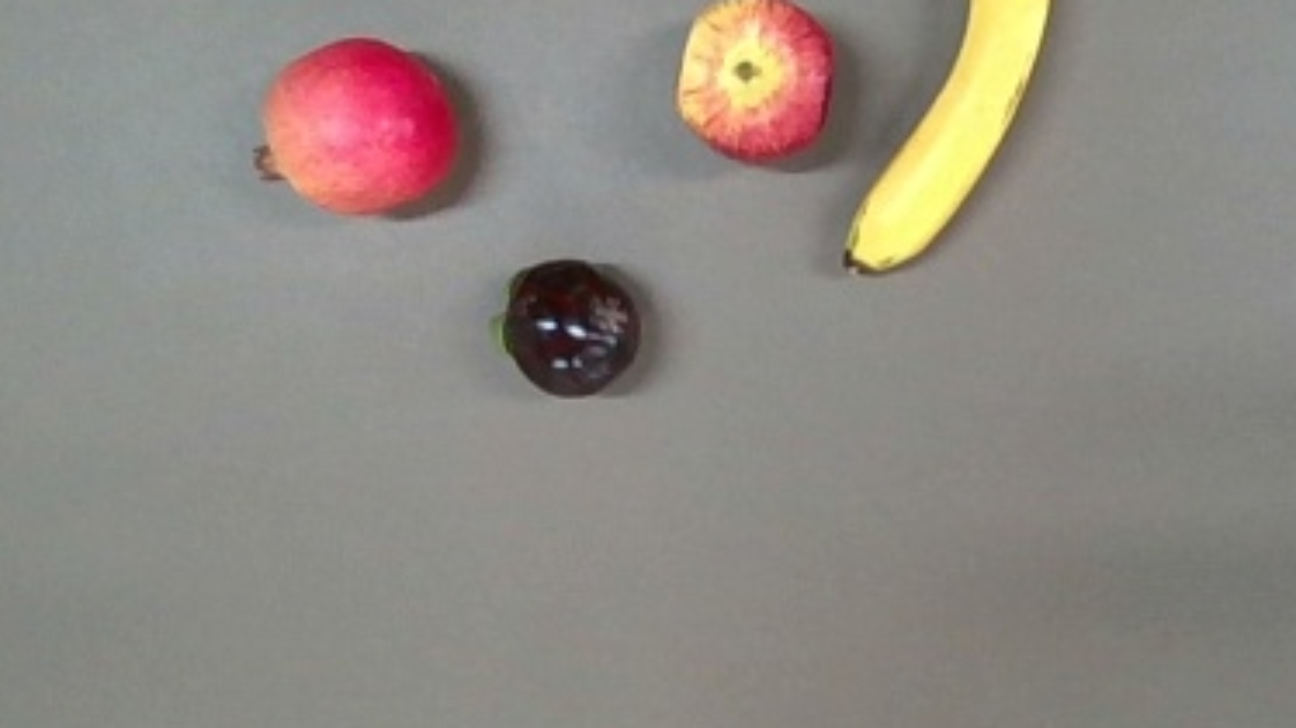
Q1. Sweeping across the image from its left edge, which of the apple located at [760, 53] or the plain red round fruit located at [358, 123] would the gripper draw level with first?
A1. the plain red round fruit

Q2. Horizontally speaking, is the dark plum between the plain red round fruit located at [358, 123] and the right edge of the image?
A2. yes

